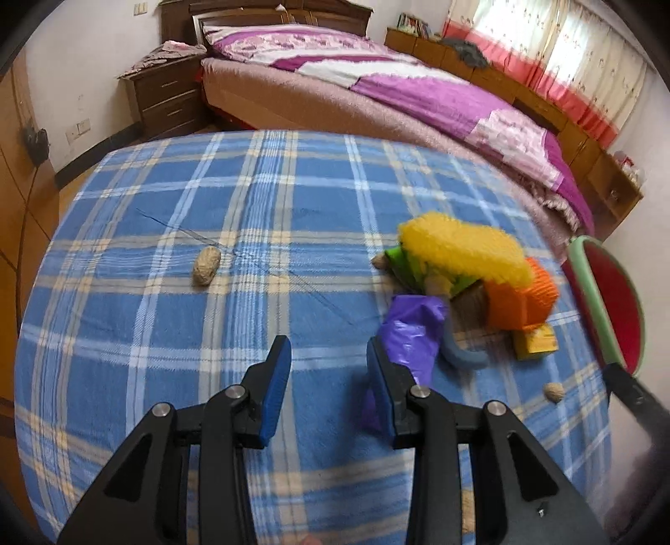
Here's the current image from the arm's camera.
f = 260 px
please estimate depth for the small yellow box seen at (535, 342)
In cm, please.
14.2 centimeters
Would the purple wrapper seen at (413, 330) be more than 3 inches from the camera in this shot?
Yes
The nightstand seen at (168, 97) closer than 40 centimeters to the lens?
No
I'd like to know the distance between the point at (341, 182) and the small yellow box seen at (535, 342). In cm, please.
21.0 centimeters
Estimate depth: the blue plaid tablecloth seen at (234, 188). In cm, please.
19.4 centimeters
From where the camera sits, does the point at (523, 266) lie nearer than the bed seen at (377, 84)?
Yes
